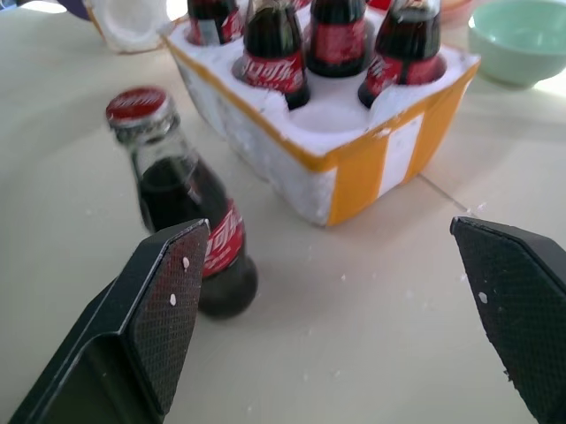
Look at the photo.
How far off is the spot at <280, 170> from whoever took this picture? around 0.276 metres
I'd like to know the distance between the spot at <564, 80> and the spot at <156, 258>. around 0.546 metres
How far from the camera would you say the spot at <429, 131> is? around 0.281 metres
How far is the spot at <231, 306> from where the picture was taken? around 0.256 metres
